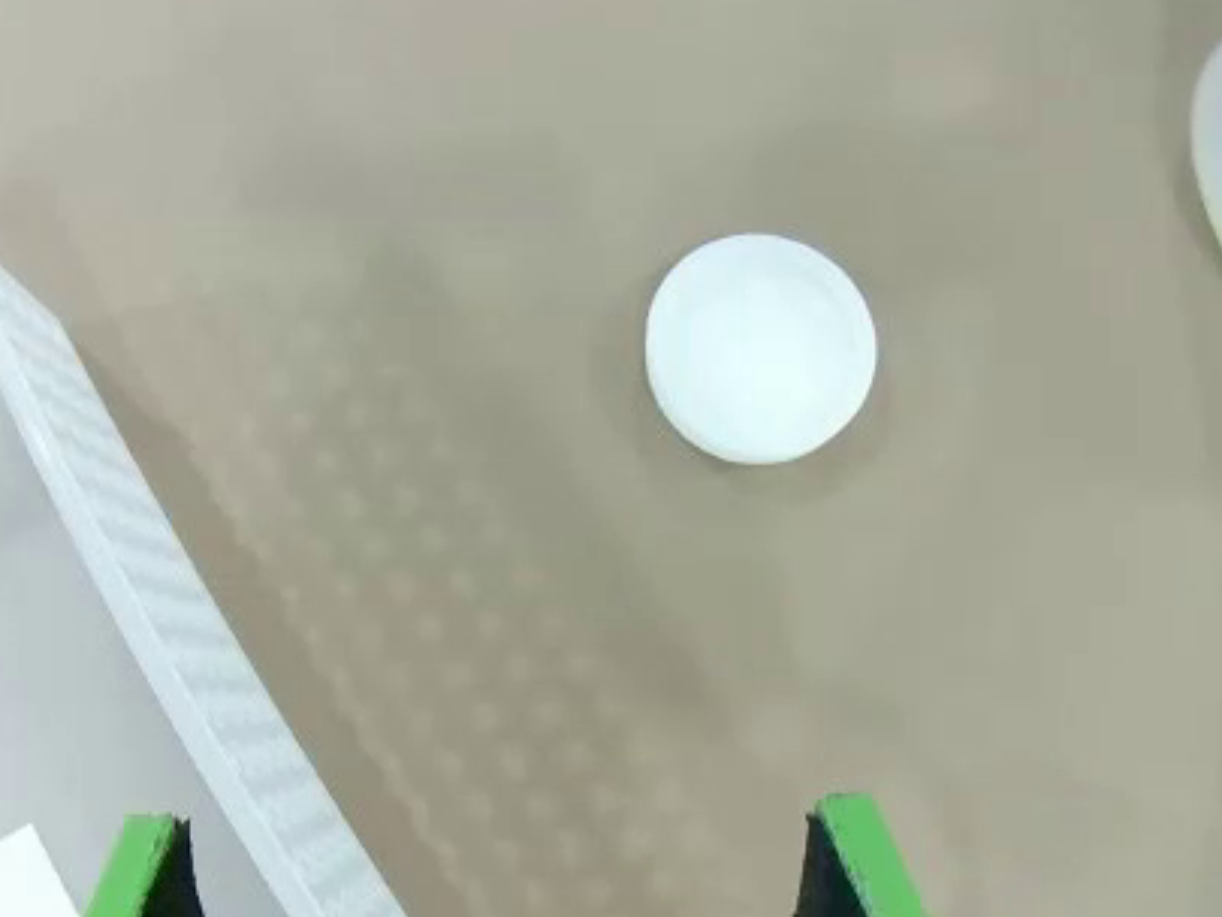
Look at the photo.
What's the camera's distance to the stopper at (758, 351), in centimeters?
25 cm, roughly.
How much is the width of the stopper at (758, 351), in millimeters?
Looks like 55 mm.
